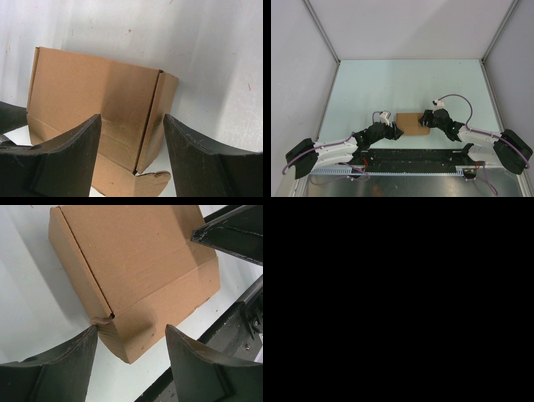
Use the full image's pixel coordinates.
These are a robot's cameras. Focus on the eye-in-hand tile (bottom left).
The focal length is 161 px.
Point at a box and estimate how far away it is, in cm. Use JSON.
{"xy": [135, 266], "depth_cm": 14.6}
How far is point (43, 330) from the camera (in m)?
0.147
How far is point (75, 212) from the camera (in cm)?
12.3
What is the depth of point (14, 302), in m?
0.138
